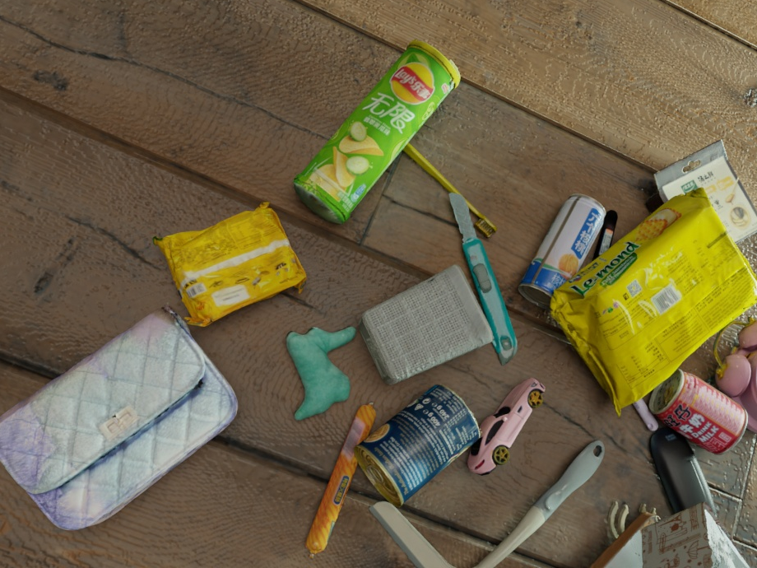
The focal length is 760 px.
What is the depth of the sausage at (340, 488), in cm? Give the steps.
Edges: (370, 403), (311, 556)
Real size across the view ≈ 16.9 cm
Apparent size = √((370 - 311)² + (556 - 403)²) = 164 px
Depth = focal length × real size / apparent size = 760 × 16.9 / 164 = 78.3 cm
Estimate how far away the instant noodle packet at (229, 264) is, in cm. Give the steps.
Edges: (174, 283), (288, 239)
Real size across the view ≈ 12.7 cm
Apparent size = √((288 - 174)² + (283 - 239)²) = 122 px
Depth = focal length × real size / apparent size = 760 × 12.7 / 122 = 79.1 cm
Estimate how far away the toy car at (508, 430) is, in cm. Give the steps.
Edges: (532, 378), (475, 473)
Real size across the view ≈ 12.0 cm
Apparent size = √((532 - 475)² + (473 - 378)²) = 111 px
Depth = focal length × real size / apparent size = 760 × 12.0 / 111 = 82.2 cm
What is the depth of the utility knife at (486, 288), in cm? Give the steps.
Edges: (455, 192), (510, 359)
Real size across the view ≈ 20.2 cm
Apparent size = √((510 - 455)² + (359 - 192)²) = 176 px
Depth = focal length × real size / apparent size = 760 × 20.2 / 176 = 87.2 cm
